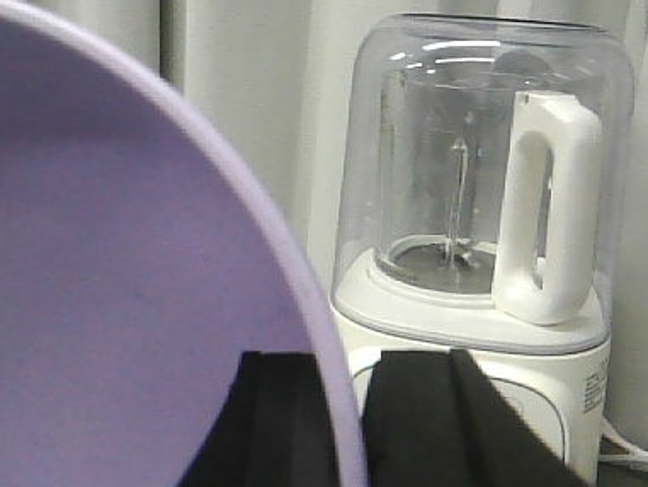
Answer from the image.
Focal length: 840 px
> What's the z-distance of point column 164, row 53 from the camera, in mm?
762 mm
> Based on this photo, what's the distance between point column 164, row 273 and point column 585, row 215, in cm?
42.6 cm
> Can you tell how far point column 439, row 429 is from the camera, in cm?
9.4 cm
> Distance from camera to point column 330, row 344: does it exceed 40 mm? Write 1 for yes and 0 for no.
1
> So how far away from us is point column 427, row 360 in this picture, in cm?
10.9 cm
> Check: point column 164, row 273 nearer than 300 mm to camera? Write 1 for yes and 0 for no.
1
